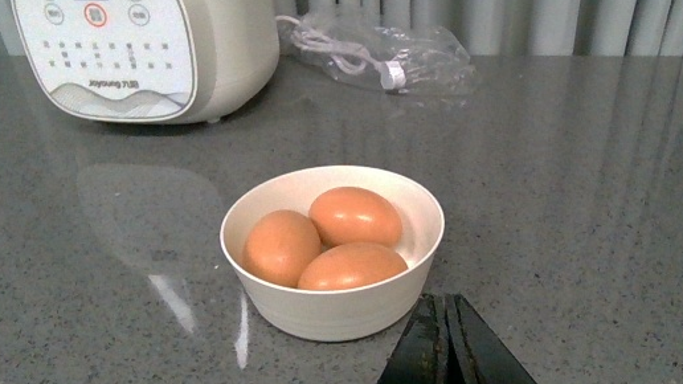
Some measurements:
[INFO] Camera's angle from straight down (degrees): 60
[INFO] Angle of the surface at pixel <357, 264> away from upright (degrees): 80
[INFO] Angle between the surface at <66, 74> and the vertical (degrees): 2
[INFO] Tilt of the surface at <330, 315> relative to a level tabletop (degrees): 73
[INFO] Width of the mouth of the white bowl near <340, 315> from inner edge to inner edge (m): 0.109
